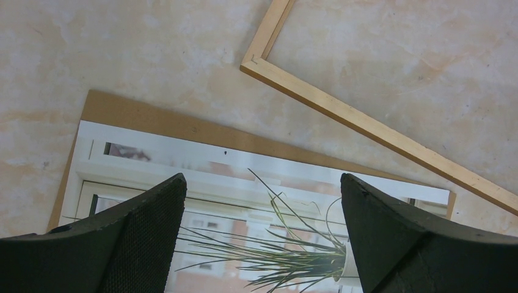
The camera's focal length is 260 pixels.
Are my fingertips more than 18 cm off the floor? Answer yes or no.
no
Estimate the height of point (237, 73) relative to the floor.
It's 0.0 cm up.
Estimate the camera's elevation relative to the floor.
The camera is at 27.2 cm.
